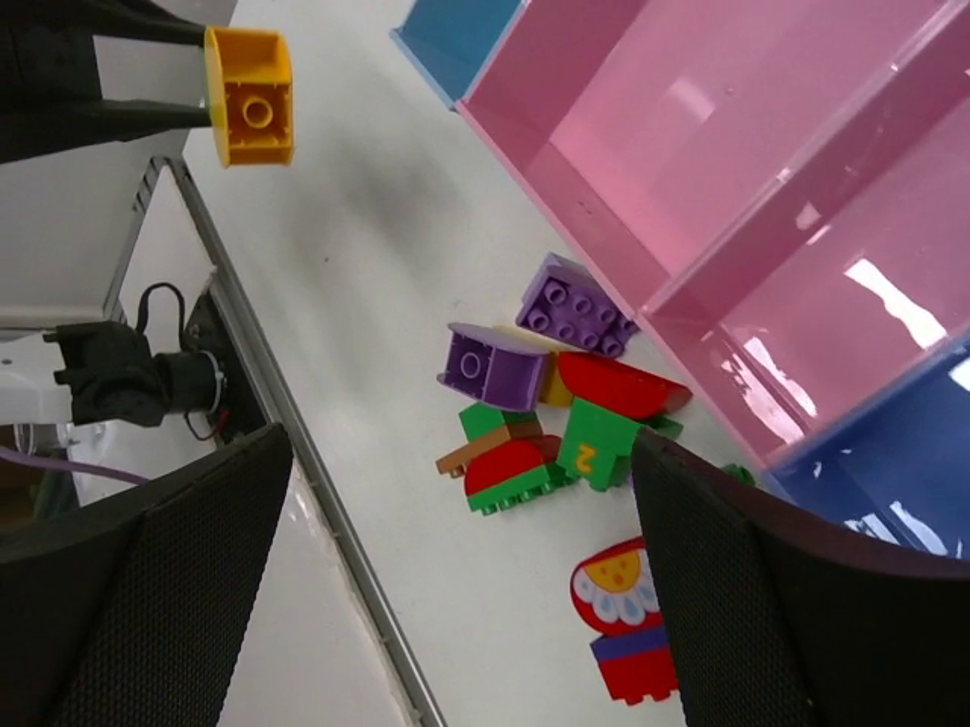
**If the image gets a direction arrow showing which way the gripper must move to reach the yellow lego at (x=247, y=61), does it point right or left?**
left

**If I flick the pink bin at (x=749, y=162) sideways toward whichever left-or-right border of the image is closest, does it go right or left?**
right

